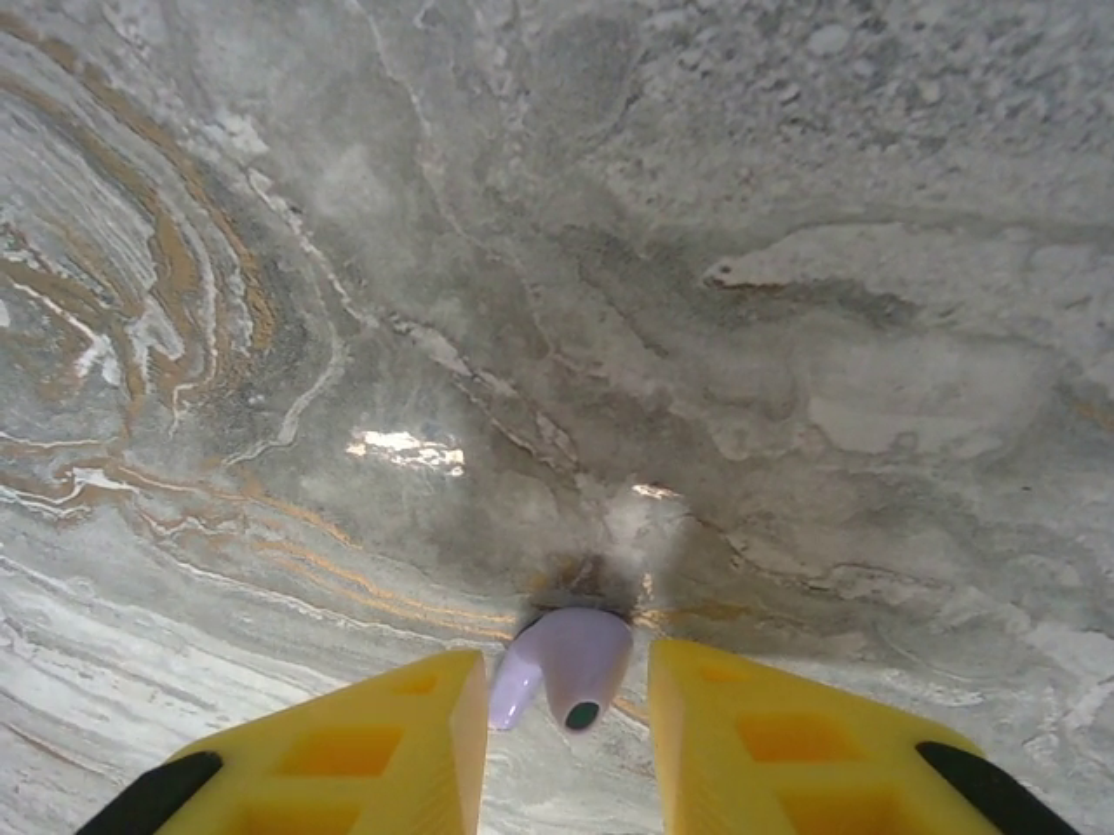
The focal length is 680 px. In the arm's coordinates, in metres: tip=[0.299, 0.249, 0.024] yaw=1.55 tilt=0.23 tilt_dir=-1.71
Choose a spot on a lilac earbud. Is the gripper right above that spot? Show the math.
Lilac earbud: pixel (575, 651)
Spot straight below the gripper: (567, 674)
Offset right in the picture ~ 0.001 m
Offset up in the picture ~ 0.005 m
Picture right, in the arm's axes = (cos(yaw), sin(yaw)) = (cos(1.55), sin(1.55)) = (0.021, 1.000)
Picture up, in the arm's axes = (-sin(yaw), cos(yaw)) = (-1.000, 0.021)
Move = offset right * picture right + offset up * picture up = 0.001 * (0.021, 1.000) + 0.005 * (-1.000, 0.021) = (-0.005, 0.001) m
New position = tip + move = (0.299, 0.249) + (-0.005, 0.001) = (0.294, 0.250) m
Distance to move = sqrt((-0.005)**2 + 0.001**2) = 0.005 m
Lined up (within 0.02 m)? 0.005 < 0.02, so yes
